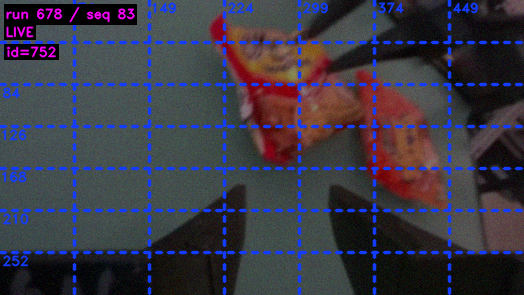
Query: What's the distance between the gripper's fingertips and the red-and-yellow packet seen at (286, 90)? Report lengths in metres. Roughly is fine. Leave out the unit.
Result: 0.10
